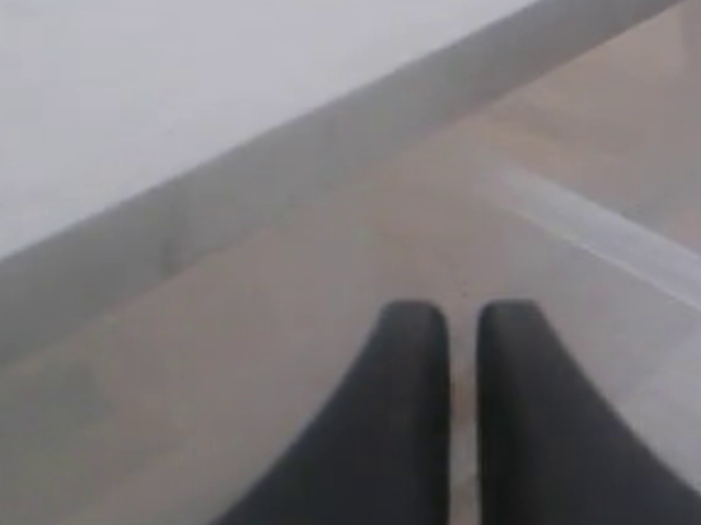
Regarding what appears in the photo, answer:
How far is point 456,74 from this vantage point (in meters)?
0.217

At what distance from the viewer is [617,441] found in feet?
0.282

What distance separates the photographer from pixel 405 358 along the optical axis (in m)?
0.106

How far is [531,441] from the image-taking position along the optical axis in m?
0.087

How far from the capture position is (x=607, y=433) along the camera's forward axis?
8.8 centimetres

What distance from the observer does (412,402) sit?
0.097 m
